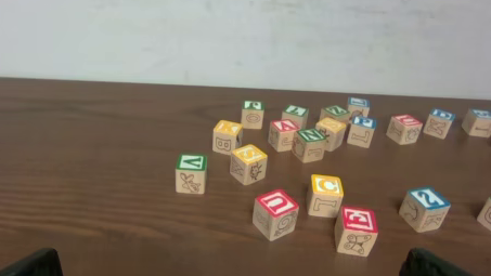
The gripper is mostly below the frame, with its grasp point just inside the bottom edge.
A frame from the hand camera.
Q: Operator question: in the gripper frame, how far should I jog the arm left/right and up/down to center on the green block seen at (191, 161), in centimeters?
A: left: 4.0, down: 10.7
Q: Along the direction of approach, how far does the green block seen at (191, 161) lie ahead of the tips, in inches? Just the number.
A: 10.0
